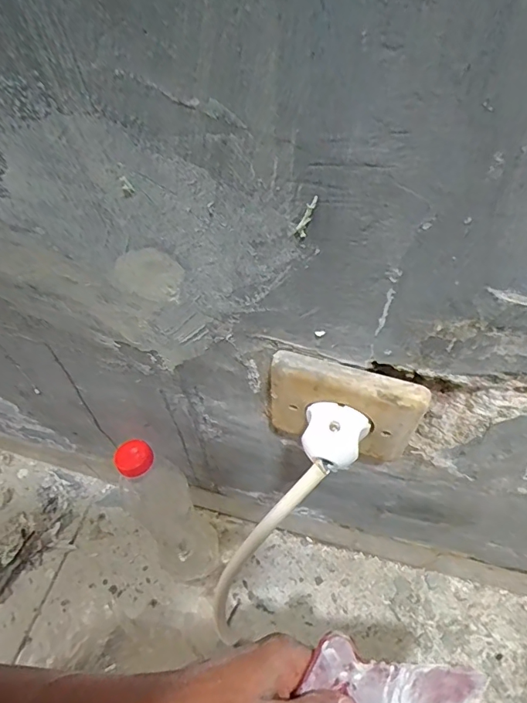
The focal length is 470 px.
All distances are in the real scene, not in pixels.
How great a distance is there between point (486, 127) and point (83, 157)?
5.35 inches

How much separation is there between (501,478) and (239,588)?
0.359 meters

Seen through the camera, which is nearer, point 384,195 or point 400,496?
point 384,195

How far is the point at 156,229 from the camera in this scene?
0.646 ft

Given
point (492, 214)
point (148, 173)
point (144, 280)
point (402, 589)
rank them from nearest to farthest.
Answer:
point (492, 214), point (148, 173), point (144, 280), point (402, 589)

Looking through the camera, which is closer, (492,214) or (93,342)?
(492,214)

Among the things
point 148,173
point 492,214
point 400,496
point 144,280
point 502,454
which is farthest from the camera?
point 400,496

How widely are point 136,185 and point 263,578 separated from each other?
1.615 ft

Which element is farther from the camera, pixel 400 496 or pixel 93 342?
pixel 400 496

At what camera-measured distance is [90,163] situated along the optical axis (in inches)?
6.90

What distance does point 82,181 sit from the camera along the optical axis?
0.609 feet

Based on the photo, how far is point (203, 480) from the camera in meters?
0.480

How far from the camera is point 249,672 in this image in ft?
1.047

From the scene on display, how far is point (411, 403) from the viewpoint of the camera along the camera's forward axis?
0.228 meters

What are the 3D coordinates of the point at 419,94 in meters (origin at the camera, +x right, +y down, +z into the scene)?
(0.041, -0.067, 0.123)

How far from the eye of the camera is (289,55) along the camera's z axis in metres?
0.125

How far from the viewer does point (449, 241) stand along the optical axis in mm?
159

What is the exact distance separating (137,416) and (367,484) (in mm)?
186

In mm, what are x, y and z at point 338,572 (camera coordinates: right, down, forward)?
(87, 256, 548)

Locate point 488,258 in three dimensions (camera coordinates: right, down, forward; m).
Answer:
(0.076, -0.032, 0.161)

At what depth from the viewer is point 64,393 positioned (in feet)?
1.268

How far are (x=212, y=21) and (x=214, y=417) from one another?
25.2 cm

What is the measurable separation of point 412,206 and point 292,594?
1.638 feet
